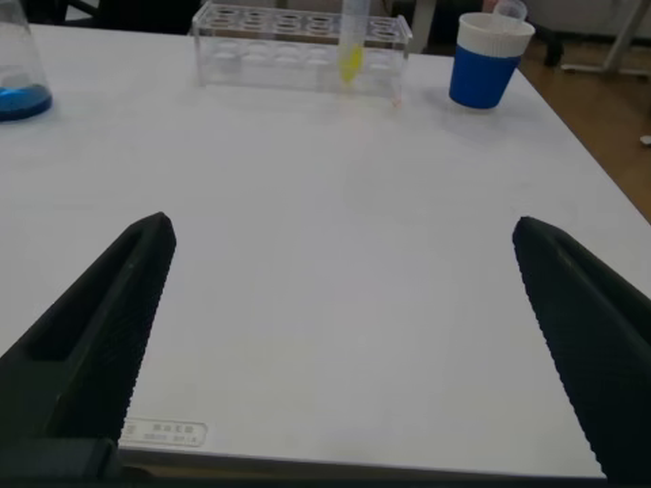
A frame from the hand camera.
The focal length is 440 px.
Q1. Which of point (263,84) or point (537,353) is the shorter distance from the camera?
A. point (537,353)
B. point (263,84)
A1. A

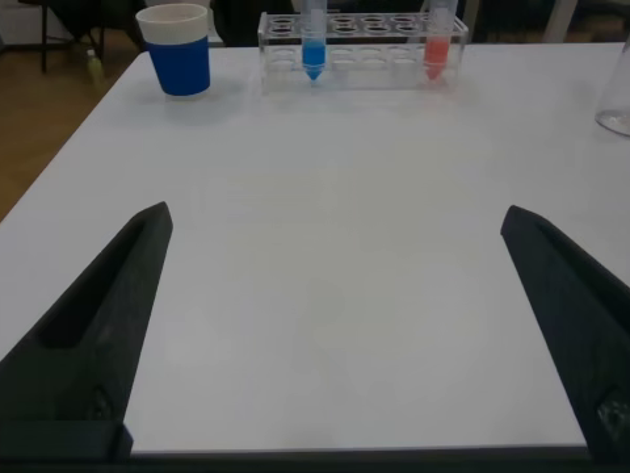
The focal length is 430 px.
Q2. Which of point (421,107) or point (483,33) is the shorter distance from the camera?
A. point (483,33)
B. point (421,107)
A2. B

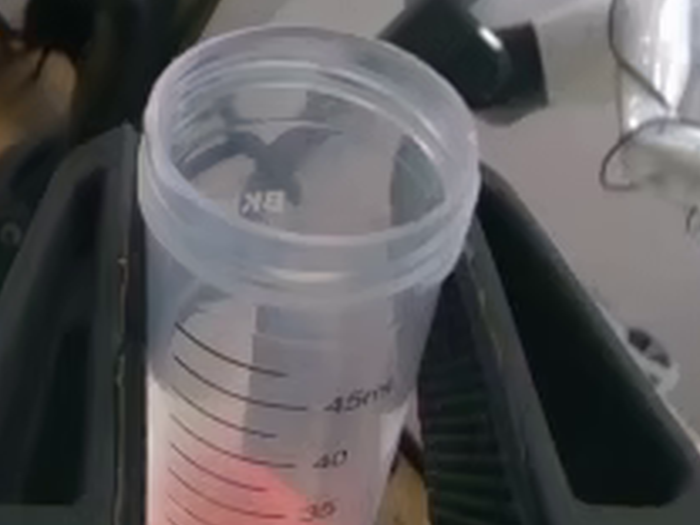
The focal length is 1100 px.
Q3. Which of point (435,28) or point (82,95) is the shorter distance from the camera?
A. point (435,28)
B. point (82,95)
A3. B

